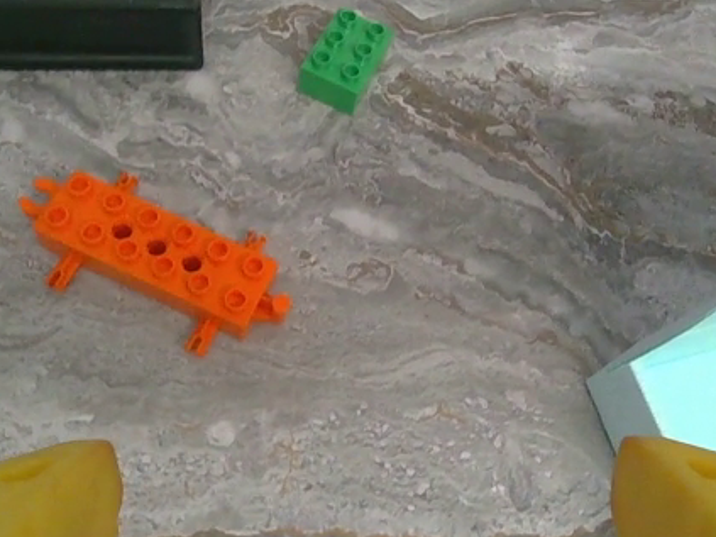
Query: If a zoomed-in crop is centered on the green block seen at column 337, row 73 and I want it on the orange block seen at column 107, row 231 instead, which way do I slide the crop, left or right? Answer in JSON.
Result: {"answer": "left"}
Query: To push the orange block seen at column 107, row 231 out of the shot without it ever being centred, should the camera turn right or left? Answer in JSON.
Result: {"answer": "right"}
